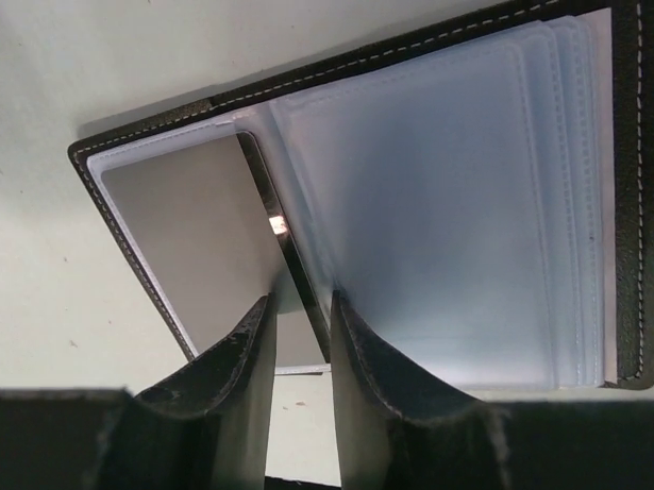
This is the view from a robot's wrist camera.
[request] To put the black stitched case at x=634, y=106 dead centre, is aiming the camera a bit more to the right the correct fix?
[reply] Yes.
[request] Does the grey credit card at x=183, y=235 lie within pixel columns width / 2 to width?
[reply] No.
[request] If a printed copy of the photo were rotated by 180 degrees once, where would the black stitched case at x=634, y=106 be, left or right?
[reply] Left.
